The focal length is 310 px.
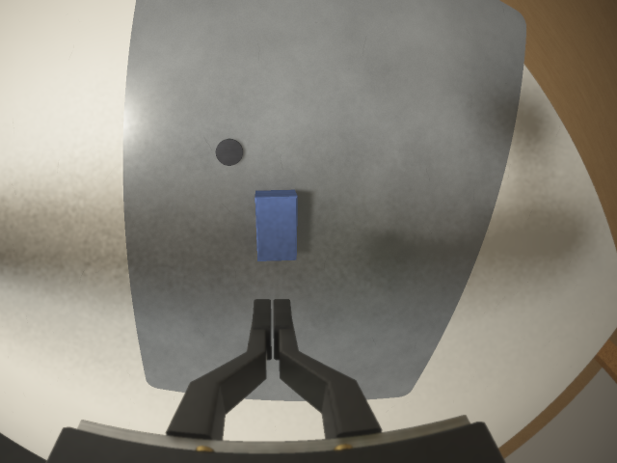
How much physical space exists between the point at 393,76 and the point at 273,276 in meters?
0.174

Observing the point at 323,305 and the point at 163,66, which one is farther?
the point at 323,305

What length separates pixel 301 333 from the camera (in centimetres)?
27.1

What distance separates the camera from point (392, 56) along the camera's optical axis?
190 millimetres

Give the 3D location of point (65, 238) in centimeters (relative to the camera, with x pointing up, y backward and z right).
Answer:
(-0.6, -20.4, -20.0)

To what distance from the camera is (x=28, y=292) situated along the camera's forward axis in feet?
0.712

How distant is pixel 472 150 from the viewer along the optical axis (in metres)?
0.226

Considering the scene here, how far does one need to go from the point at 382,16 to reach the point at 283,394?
35.3cm

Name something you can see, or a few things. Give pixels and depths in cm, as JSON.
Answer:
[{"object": "block", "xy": [276, 225], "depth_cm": 20.8}, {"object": "coin", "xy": [228, 151], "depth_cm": 19.9}]

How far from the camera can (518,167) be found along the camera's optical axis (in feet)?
0.781

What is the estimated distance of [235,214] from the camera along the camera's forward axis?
0.219 m

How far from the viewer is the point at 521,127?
0.224 meters

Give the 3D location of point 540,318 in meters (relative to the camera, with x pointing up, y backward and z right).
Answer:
(-0.113, -0.330, 0.311)

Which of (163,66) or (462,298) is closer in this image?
(163,66)

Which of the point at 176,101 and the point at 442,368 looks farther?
the point at 442,368

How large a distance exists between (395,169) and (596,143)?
186.1 cm

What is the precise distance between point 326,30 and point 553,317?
445mm

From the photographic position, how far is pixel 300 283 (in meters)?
0.249
